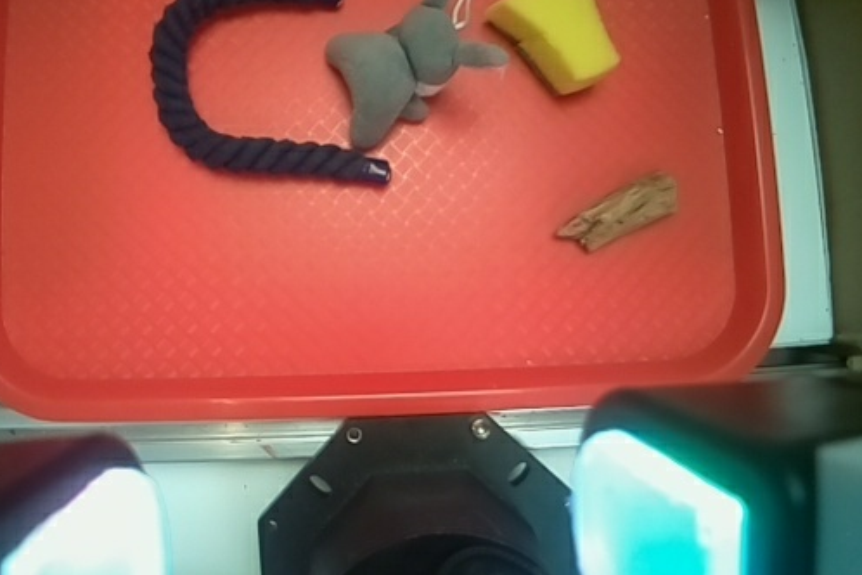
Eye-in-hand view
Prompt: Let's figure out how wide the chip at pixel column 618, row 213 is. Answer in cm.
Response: 2.2 centimetres

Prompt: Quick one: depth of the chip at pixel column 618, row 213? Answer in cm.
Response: 27.7 centimetres

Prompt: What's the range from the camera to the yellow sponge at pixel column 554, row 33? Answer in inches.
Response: 10.5 inches

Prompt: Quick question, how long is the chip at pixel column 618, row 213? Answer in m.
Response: 0.060 metres

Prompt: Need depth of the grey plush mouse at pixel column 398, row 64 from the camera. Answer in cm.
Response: 25.8 centimetres

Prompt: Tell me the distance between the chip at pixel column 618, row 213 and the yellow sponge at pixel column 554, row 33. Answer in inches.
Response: 3.6 inches

